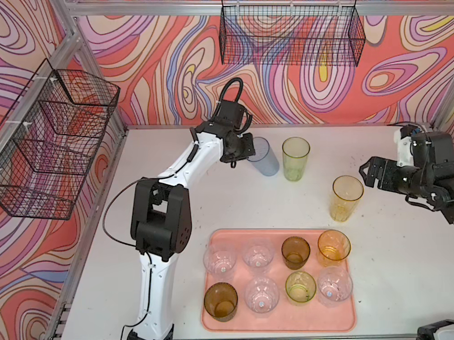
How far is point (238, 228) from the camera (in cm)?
96.6
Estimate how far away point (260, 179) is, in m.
1.092
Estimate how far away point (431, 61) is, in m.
1.070
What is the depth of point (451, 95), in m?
1.150
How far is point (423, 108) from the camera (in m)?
1.229
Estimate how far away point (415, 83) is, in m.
1.140
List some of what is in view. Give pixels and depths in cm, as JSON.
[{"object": "short bright green cup", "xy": [300, 282], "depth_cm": 84.6}, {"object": "short yellow cup", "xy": [333, 247], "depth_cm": 91.7}, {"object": "clear cup", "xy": [335, 286], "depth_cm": 85.3}]
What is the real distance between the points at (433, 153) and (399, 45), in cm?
58.4
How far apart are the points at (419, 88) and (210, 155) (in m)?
0.843
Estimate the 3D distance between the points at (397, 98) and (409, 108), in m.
0.088
